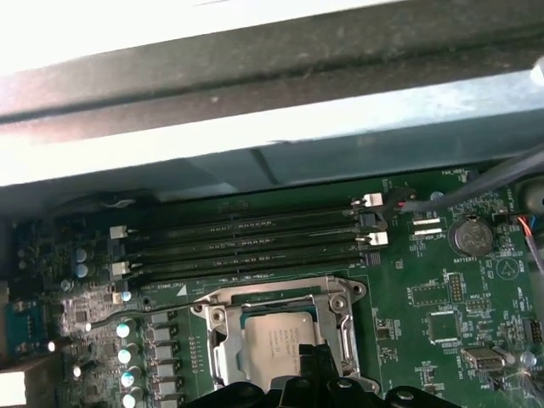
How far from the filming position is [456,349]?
7.41 inches

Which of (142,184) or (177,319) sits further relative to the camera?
(177,319)

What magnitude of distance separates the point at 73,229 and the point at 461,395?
0.814ft

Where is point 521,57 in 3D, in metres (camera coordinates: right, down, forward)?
(0.036, -0.022, 0.049)

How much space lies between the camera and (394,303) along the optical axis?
19.2 cm

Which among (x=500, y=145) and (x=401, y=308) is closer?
(x=500, y=145)

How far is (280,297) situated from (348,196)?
7.0 centimetres

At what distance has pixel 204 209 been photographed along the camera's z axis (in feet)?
0.666

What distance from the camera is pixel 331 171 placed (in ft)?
0.566

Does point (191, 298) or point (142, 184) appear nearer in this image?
point (142, 184)

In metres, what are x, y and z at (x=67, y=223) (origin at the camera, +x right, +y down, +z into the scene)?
(-0.128, 0.010, 0.210)

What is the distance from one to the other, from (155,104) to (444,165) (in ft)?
0.587

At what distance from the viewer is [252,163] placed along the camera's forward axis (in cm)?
12.0

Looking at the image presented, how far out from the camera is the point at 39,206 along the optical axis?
0.175 m

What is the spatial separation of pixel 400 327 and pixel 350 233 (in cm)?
6.1

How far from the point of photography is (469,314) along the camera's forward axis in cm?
18.9

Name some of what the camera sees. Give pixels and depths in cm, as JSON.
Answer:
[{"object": "silver cpu cover", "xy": [280, 294], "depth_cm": 19.6}, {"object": "coin battery", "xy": [471, 236], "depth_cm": 18.5}]

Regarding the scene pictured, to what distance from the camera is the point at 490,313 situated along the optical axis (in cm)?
18.8
